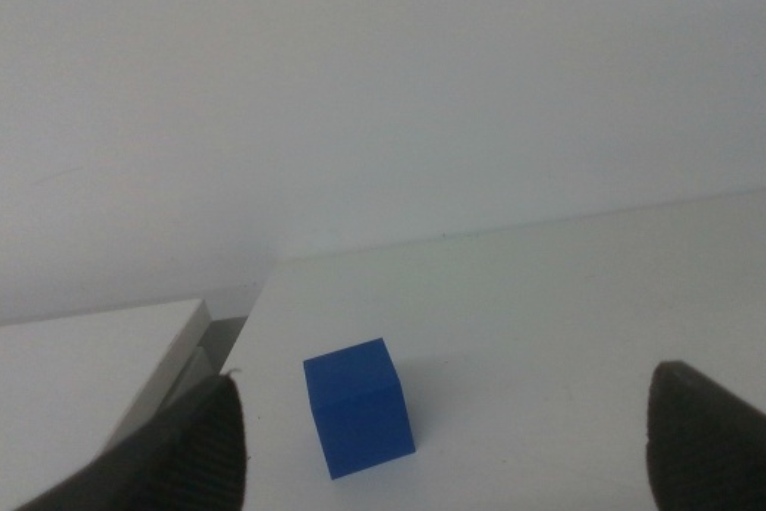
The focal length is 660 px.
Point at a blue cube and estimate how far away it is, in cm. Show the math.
Pixel: (358, 406)
Edges: (342, 350), (375, 464)
Size in the image = sqrt((375 - 342)^2 + (464 - 350)^2) = 119 px
True size ≈ 6.8 cm
Depth = focal length * true size / size in the image = 660 * 6.8 / 119 = 37.7 cm
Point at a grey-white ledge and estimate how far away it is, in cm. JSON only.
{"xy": [176, 370], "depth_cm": 55.3}
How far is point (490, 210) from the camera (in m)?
0.637
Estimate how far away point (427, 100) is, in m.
0.590
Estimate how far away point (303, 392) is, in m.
0.461
